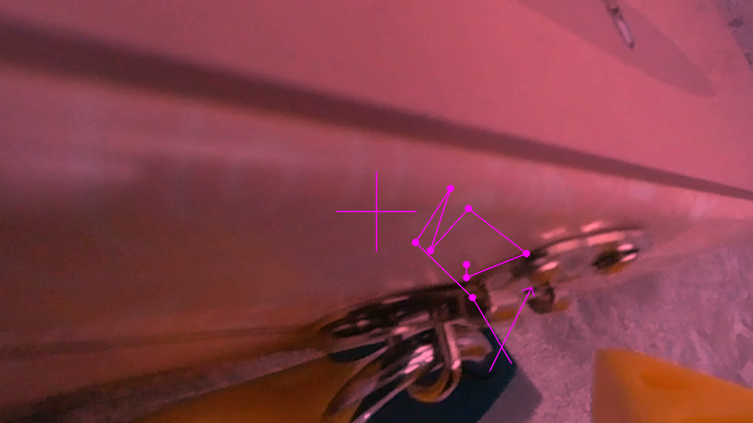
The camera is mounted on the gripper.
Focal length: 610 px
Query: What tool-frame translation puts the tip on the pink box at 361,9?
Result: Expressed in the hand's own frame, the displacement to the pink box at 361,9 is 10 millimetres left, 61 millimetres up and 21 millimetres back.
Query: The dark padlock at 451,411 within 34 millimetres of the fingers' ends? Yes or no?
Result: yes
